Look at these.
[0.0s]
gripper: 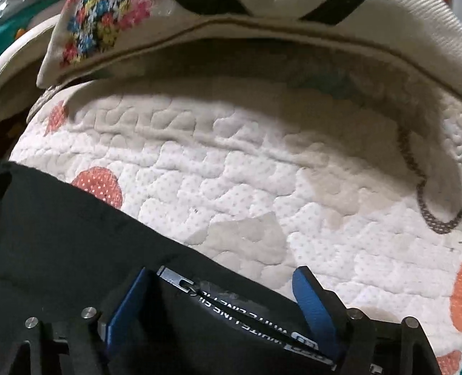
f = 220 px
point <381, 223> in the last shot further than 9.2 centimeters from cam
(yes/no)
yes

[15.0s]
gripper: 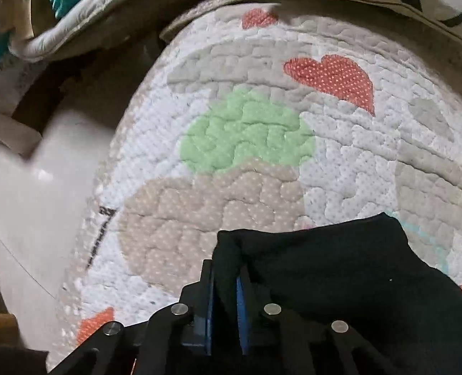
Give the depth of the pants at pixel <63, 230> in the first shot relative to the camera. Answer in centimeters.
I'd estimate 11.6 centimeters.

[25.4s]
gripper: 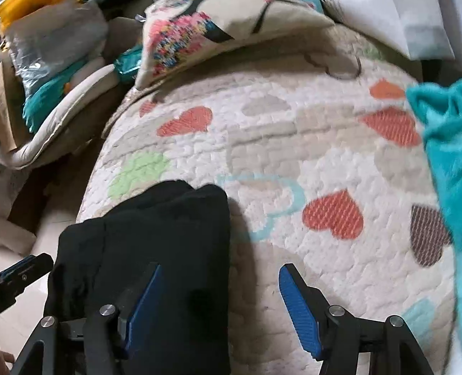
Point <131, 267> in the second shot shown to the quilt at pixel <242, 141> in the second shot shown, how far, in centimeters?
It's about 12.4 centimeters.

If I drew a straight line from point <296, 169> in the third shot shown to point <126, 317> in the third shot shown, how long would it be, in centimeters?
I get 22.6 centimeters.

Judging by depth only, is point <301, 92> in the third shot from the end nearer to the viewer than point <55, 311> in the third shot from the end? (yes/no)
no

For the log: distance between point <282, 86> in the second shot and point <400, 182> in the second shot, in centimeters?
They're about 13.0 centimeters apart.

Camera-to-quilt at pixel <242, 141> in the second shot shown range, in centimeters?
16.3 centimeters or so.

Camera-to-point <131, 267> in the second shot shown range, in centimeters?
Its depth is about 13.9 centimeters.

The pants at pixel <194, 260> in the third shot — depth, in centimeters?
It's about 14.7 centimeters away.

